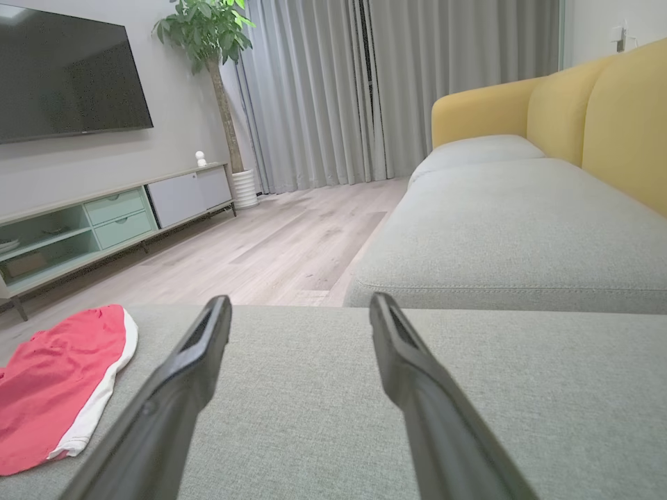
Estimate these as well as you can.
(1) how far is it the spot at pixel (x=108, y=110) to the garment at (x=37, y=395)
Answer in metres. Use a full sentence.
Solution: The distance of the spot at pixel (x=108, y=110) from the garment at (x=37, y=395) is about 2.53 meters.
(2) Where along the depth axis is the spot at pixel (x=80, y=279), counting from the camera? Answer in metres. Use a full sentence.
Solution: The scene depth at the spot at pixel (x=80, y=279) is 2.08 meters.
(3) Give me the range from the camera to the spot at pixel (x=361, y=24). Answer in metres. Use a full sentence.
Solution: The spot at pixel (x=361, y=24) is at a depth of 3.33 meters.
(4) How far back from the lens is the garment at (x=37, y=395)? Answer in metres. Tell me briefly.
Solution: The scene depth at the garment at (x=37, y=395) is 0.32 meters.
